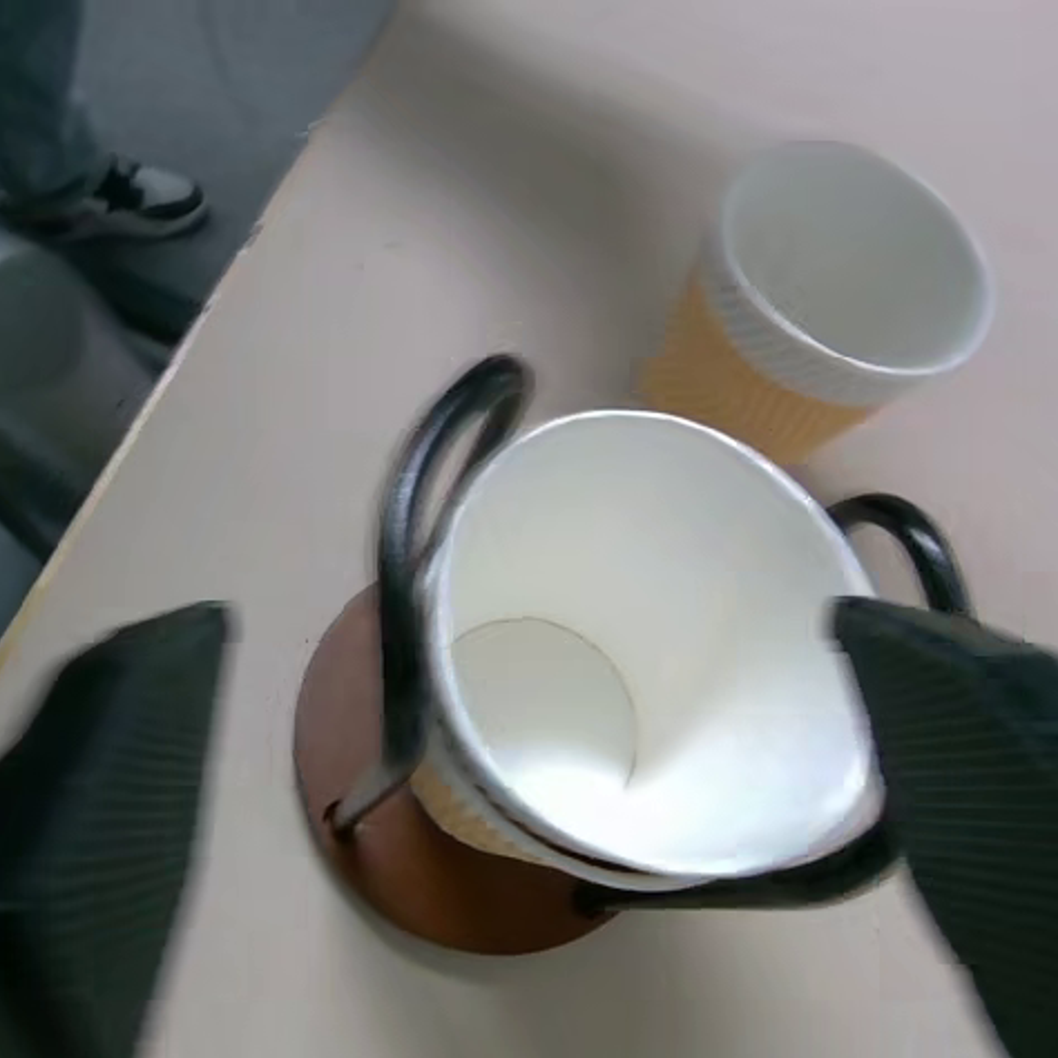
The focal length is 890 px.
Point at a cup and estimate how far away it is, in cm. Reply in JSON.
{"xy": [840, 289], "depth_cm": 23.5}
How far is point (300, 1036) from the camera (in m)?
0.198
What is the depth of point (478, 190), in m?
0.308
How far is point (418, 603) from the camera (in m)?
0.130
